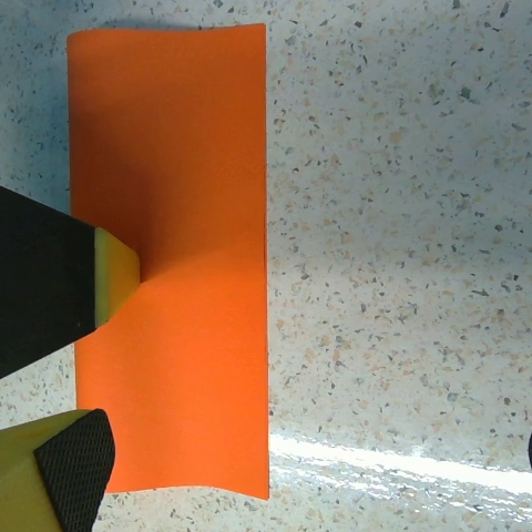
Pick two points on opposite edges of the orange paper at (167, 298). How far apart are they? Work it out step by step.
Real size ~ 20.8 cm
Edge pixels: (166, 32), (169, 486)
Size in the image = sqrt((169 - 166)**2 + (486 - 32)**2) = 454 px
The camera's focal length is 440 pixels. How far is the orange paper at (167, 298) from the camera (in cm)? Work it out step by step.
Depth = focal length * real size / size in the image = 440 * 20.8 / 454 = 20.2 cm
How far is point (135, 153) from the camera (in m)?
0.201
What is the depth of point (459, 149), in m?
0.149
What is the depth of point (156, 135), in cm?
19.7
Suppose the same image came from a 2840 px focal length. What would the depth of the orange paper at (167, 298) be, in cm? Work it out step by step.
Depth = focal length * real size / size in the image = 2840 * 20.8 / 454 = 130.1 cm
